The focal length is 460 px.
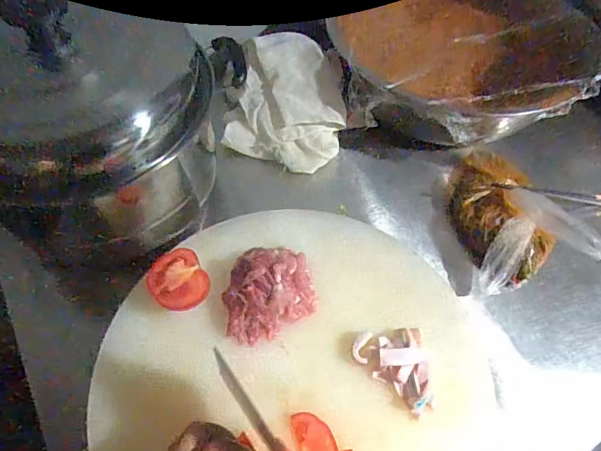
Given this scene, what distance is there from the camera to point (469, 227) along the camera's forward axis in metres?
0.644

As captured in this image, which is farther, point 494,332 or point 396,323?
point 494,332

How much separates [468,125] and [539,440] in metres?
0.398

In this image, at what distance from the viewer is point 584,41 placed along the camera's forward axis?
0.748 m

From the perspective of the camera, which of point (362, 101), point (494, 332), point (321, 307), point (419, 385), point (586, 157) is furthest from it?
point (586, 157)

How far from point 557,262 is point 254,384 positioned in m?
0.428

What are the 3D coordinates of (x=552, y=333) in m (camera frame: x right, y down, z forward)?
(0.317, 0.136, 0.578)

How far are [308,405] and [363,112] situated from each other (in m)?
0.420

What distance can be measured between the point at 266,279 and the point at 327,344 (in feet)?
0.317

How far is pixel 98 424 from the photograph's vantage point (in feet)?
1.475

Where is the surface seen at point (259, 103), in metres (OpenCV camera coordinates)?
(-0.063, -0.186, 0.705)

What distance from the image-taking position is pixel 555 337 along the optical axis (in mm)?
576

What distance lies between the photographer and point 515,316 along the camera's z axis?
0.580m

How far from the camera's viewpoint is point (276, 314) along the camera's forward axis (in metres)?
0.497

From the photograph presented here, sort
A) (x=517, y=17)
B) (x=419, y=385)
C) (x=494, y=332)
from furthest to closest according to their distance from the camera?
1. (x=517, y=17)
2. (x=494, y=332)
3. (x=419, y=385)

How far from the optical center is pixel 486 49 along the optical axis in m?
0.775

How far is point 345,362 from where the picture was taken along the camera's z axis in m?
0.492

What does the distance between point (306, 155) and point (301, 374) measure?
32.7cm

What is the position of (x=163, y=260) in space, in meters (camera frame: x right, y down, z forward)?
(-0.154, 0.039, 0.517)

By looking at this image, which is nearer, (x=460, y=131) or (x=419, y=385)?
(x=419, y=385)

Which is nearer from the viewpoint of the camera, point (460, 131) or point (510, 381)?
point (510, 381)

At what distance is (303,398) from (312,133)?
386 millimetres

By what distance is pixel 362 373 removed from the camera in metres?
0.486
